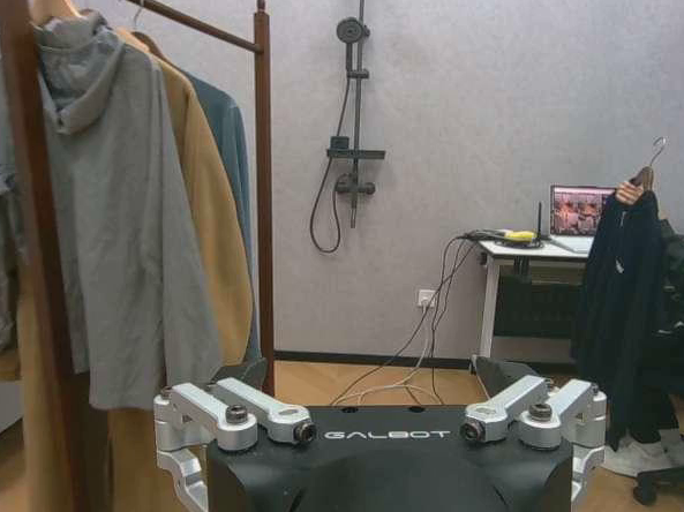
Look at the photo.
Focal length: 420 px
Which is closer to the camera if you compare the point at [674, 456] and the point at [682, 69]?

The point at [674, 456]

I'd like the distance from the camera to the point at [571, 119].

182 centimeters

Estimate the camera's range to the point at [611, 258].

126 centimeters

